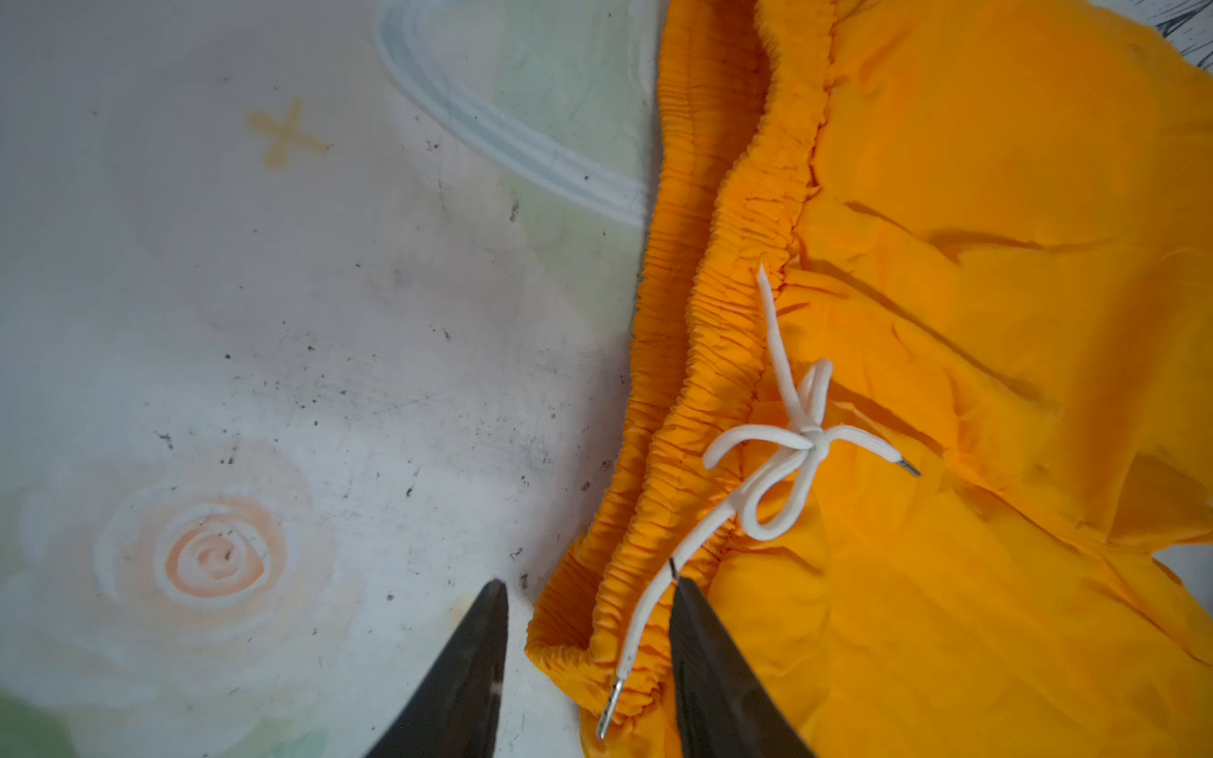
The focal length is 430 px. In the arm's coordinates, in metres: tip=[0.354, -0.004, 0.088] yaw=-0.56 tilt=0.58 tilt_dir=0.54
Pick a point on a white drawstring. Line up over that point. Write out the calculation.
White drawstring: pixel (806, 440)
Where the gripper would land: (530, 512)
Gap right in the image ≈ 0.081 m
Gap up in the image ≈ 0.029 m
Image right, in the arm's axes = (cos(yaw), sin(yaw)) = (cos(-0.56), sin(-0.56)) = (0.847, -0.531)
Image up, in the arm's axes = (-sin(yaw), cos(yaw)) = (0.531, 0.847)
Move = gap right × image right + gap up × image up = 0.081 × (0.847, -0.531) + 0.029 × (0.531, 0.847) = (0.084, -0.018) m
Target = tip + move = (0.354, -0.004) + (0.084, -0.018) = (0.438, -0.022) m
Distance to move = √(0.084² + (-0.018)²) = 0.086 m
Lined up to begin with (within 0.02 m)? 0.086 ≥ 0.02, so no
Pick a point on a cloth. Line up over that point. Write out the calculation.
Cloth: pixel (954, 162)
Where the gripper would land: (530, 512)
Gap right in the image ≈ 0.204 m
Gap up in the image ≈ 0.149 m
Image right, in the arm's axes = (cos(yaw), sin(yaw)) = (cos(-0.56), sin(-0.56)) = (0.847, -0.531)
Image up, in the arm's axes = (-sin(yaw), cos(yaw)) = (0.531, 0.847)
Move = gap right × image right + gap up × image up = 0.204 × (0.847, -0.531) + 0.149 × (0.531, 0.847) = (0.252, 0.018) m
Target = tip + move = (0.354, -0.004) + (0.252, 0.018) = (0.606, 0.014) m
Distance to move = √(0.252² + 0.018²) = 0.253 m
Lined up to begin with (within 0.02 m)? 0.253 ≥ 0.02, so no
